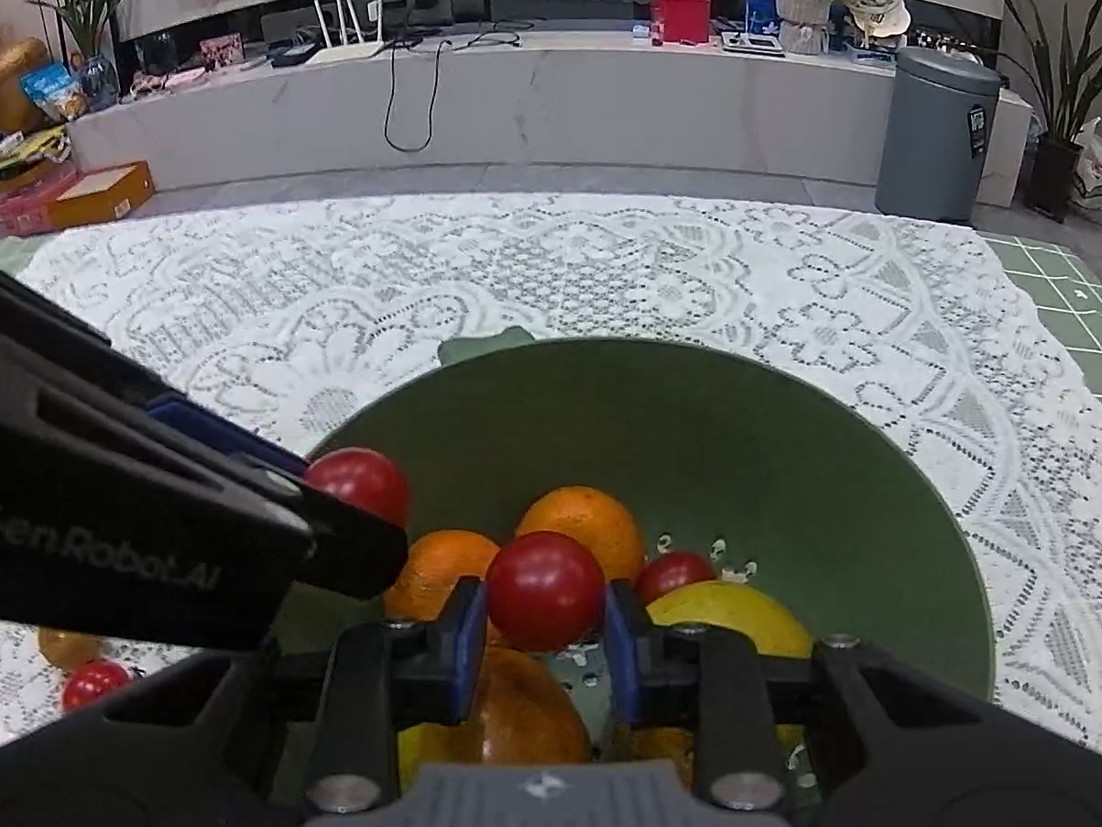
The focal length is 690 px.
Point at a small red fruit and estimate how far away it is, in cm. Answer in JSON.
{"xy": [676, 561], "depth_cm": 23.2}
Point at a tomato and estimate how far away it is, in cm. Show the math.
Pixel: (544, 582)
Edges: (545, 531), (545, 650)
Apparent size = 650 - 531 = 119 px
Real size ~ 2.6 cm
Distance = focal length * real size / apparent size = 690 * 2.6 / 119 = 15.1 cm
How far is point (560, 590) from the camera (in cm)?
14.0
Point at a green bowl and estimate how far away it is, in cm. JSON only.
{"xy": [712, 446], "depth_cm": 23.6}
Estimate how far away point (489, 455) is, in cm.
23.9
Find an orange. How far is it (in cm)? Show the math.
Pixel: (590, 516)
Edges: (536, 501), (643, 555)
Apparent size = sqrt((643 - 536)**2 + (555 - 501)**2) = 120 px
Real size ~ 4.0 cm
Distance = focal length * real size / apparent size = 690 * 4.0 / 120 = 23.0 cm
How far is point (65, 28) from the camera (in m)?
1.602
